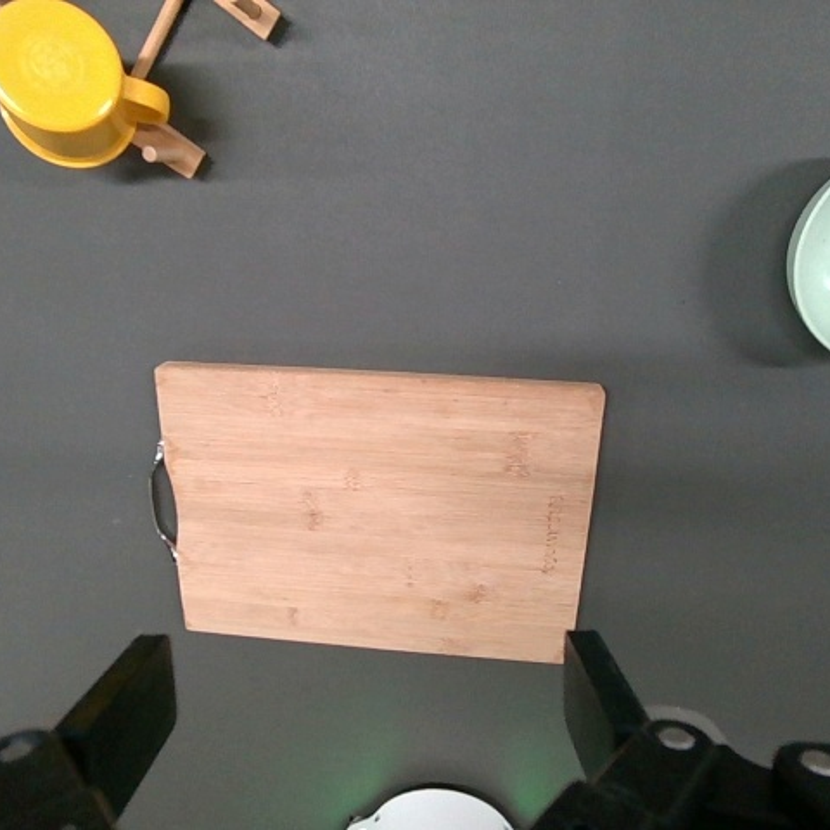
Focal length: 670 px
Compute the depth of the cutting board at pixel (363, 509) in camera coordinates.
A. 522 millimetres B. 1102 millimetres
A
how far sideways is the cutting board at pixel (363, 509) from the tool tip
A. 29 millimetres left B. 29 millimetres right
A
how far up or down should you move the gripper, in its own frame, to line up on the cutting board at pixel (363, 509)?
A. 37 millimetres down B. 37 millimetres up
A
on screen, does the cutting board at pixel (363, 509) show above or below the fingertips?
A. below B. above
B
